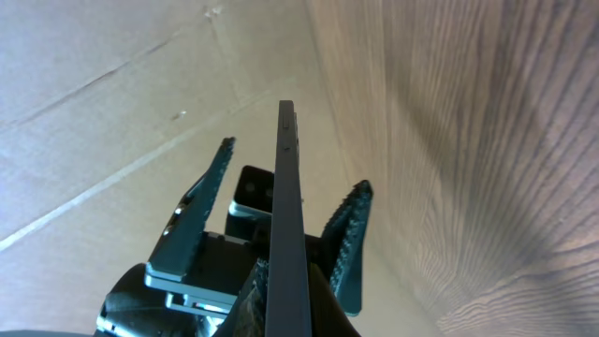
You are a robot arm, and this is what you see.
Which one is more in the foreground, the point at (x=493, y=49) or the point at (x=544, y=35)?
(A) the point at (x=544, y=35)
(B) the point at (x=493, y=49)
A
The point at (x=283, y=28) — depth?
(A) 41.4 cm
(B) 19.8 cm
A
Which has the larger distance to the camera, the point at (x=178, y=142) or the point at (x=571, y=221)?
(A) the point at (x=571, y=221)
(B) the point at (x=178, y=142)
B
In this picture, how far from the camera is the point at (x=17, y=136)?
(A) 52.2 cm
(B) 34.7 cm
B
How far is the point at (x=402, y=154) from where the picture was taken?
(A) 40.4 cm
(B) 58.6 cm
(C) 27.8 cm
A
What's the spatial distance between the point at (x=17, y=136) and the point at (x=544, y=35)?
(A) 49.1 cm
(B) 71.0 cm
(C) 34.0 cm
A
